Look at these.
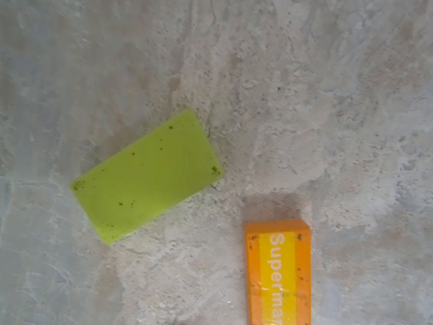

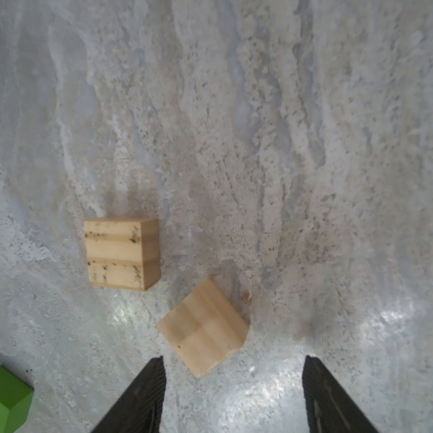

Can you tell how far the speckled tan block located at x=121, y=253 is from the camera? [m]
0.109
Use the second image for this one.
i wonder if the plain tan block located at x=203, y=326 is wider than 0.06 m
No.
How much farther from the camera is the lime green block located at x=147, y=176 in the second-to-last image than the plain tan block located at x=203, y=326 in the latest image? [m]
0.022
